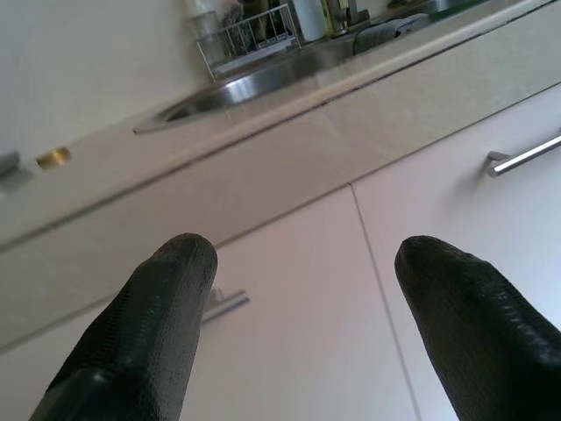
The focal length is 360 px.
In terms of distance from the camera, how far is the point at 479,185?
1.112 feet

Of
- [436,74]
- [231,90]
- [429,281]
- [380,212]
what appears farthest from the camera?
[231,90]

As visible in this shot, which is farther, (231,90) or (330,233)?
(231,90)

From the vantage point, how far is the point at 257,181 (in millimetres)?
266

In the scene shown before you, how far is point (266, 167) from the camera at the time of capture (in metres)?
0.264

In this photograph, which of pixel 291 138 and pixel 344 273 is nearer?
pixel 291 138

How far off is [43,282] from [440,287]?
262mm

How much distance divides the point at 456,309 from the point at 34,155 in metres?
0.815

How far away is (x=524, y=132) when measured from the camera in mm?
332

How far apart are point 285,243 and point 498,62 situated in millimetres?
231

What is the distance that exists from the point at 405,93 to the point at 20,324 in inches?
12.99

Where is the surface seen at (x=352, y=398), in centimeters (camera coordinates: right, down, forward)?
(7.8, 21.3, 39.8)

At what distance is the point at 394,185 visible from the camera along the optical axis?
1.020ft

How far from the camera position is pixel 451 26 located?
0.295 meters

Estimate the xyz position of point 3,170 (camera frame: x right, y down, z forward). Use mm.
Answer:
(-469, -64, 595)

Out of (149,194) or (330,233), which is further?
(330,233)

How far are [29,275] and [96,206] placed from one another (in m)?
0.066

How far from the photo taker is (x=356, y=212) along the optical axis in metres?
0.310

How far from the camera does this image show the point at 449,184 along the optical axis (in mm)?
328

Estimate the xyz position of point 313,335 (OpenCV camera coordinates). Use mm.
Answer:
(29, 123, 346)

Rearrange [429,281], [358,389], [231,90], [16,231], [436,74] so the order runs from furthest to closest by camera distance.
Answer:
[231,90]
[358,389]
[436,74]
[16,231]
[429,281]

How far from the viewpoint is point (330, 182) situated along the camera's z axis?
28.5cm

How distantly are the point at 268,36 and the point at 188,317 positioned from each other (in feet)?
2.342
